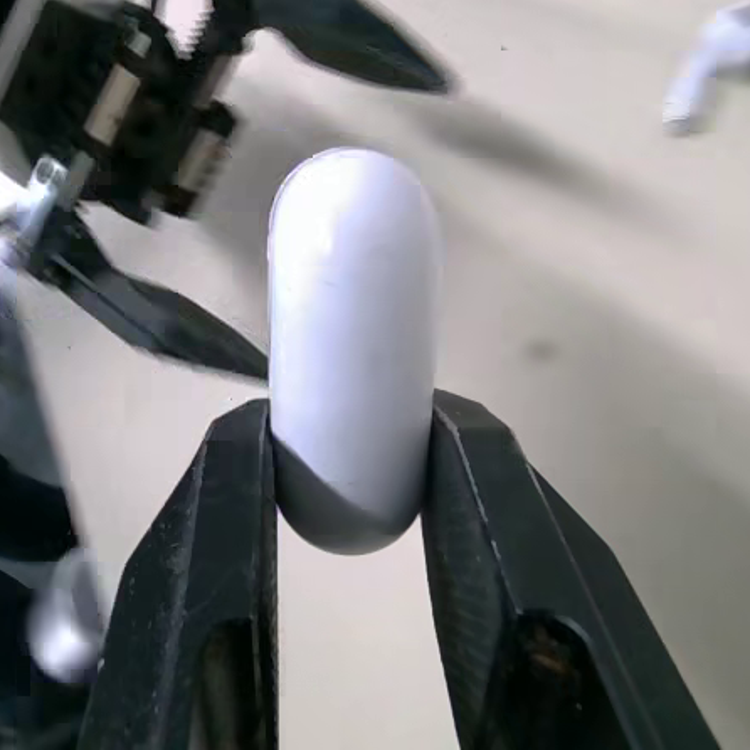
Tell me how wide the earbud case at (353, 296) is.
2.0 centimeters.
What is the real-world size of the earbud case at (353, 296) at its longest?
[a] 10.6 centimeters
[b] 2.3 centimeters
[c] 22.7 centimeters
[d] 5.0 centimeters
d
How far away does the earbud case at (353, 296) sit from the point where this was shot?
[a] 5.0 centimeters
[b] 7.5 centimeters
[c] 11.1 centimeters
b
